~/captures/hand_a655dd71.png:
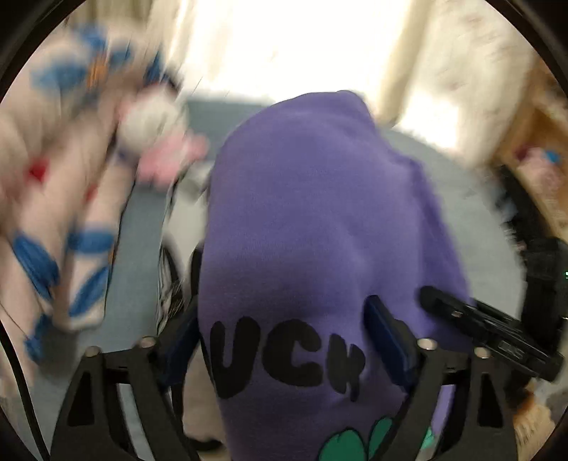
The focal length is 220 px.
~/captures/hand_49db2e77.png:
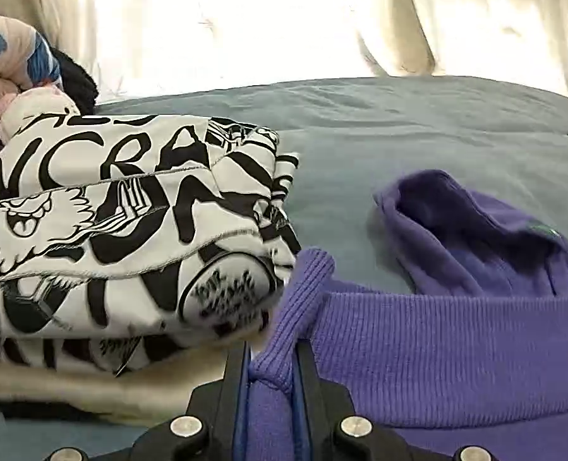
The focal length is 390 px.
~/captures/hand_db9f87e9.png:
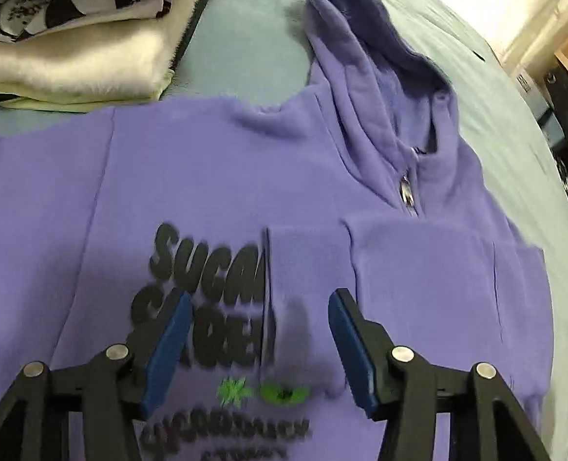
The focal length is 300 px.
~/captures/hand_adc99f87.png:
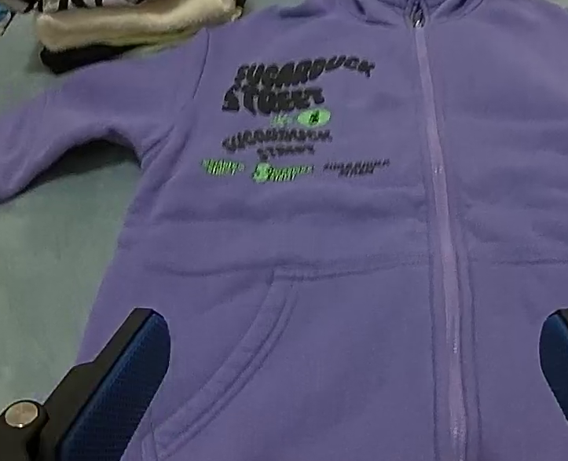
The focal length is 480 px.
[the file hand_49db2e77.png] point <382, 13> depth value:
35.4 in.
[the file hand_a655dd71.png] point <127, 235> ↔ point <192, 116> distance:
15.8 in.
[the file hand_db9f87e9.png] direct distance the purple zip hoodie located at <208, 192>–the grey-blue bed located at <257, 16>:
9.5 in.
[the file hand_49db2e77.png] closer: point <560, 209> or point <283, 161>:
Point <283, 161>.
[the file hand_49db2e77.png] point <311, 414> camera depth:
3.2 in.
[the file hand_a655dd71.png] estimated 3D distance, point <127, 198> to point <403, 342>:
17.5 in.
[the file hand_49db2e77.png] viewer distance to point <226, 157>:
12.0 in.
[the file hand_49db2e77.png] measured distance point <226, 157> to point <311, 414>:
9.9 in.
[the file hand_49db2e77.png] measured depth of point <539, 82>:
38.3 in.
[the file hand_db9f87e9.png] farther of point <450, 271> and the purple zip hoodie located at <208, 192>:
Point <450, 271>.
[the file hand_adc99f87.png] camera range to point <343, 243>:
12.7 in.
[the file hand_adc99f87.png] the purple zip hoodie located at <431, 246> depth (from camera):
12.1 in.
